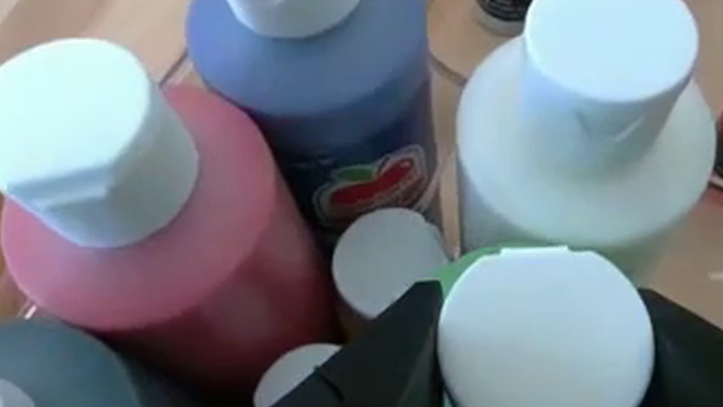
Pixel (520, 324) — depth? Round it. About 0.09 metres.
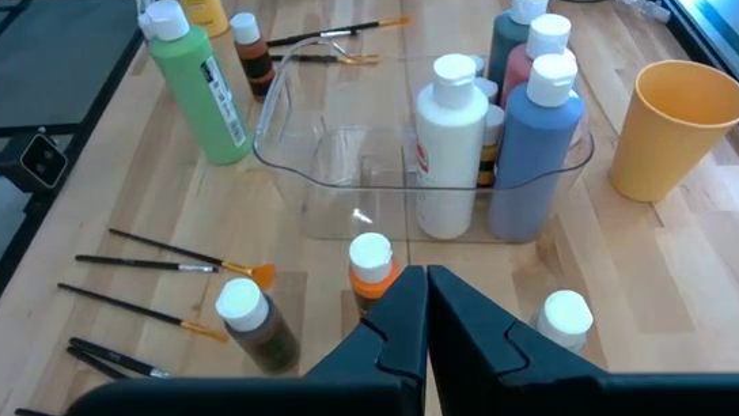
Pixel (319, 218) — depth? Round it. About 0.39 metres.
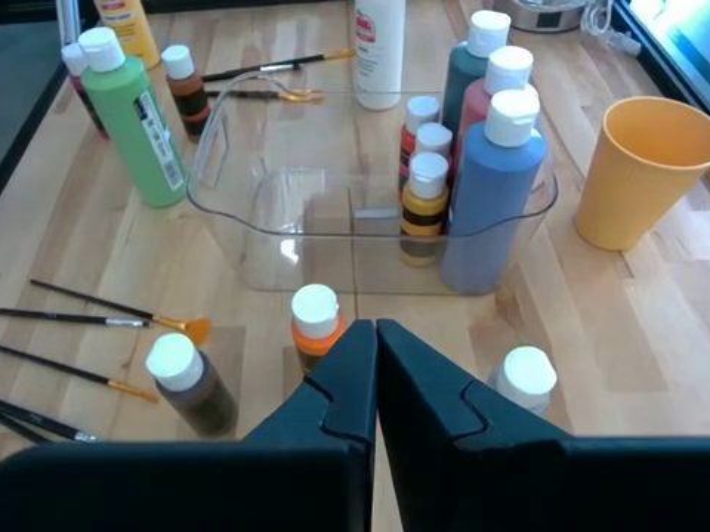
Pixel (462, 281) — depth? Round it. About 0.38 metres.
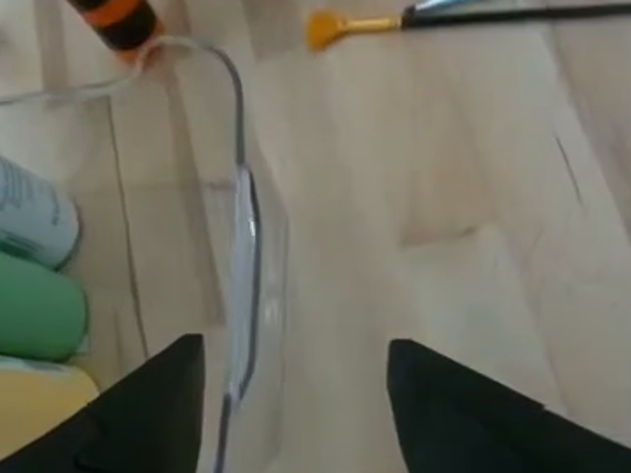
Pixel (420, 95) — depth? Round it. About 0.29 metres.
